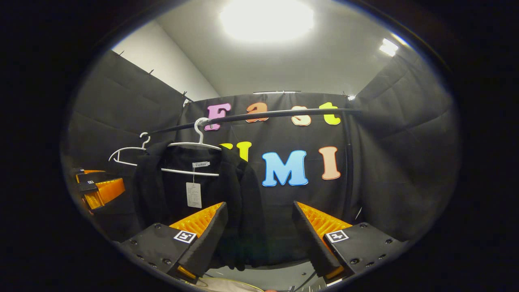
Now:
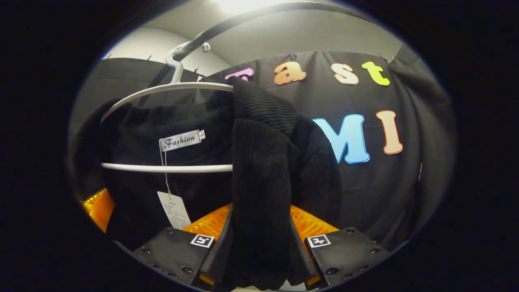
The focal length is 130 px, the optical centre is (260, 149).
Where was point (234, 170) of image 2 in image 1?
[219, 175]
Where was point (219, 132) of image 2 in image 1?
[215, 163]
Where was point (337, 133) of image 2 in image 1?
[284, 163]
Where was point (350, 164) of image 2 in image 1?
[293, 186]
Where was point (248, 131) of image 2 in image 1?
[224, 165]
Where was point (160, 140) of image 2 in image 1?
[193, 163]
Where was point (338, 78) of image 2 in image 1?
[294, 120]
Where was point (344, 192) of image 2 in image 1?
[288, 205]
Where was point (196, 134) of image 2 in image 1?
[206, 163]
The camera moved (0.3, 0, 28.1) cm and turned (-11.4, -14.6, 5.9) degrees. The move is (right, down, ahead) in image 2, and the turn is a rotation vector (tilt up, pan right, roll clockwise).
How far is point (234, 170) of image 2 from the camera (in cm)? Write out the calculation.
Match in image 1: (219, 175)
Lens distortion: too large to triangulate
Depth: about 10.3 cm
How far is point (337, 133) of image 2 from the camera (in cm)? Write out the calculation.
Match in image 1: (284, 163)
Lens distortion: too large to triangulate
Depth: about 60.2 cm
